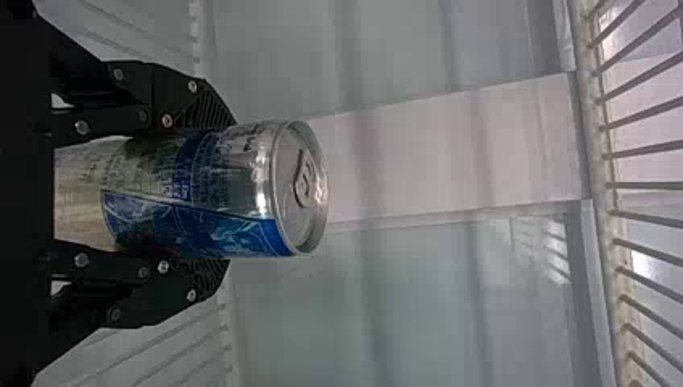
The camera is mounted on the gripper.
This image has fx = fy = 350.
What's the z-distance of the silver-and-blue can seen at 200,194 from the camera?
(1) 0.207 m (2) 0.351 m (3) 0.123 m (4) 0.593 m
(3) 0.123 m
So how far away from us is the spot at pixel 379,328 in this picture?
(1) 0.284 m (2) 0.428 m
(1) 0.284 m
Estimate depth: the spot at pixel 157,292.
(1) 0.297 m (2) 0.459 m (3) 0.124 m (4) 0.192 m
(3) 0.124 m
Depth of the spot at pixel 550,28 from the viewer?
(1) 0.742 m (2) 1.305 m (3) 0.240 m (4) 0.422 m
(3) 0.240 m
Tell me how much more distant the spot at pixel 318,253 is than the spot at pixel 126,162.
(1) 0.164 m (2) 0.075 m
(1) 0.164 m
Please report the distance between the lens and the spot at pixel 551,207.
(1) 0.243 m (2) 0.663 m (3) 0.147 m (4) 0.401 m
(1) 0.243 m
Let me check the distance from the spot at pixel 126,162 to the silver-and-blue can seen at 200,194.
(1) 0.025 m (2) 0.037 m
(2) 0.037 m
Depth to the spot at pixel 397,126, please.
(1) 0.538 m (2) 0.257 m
(2) 0.257 m
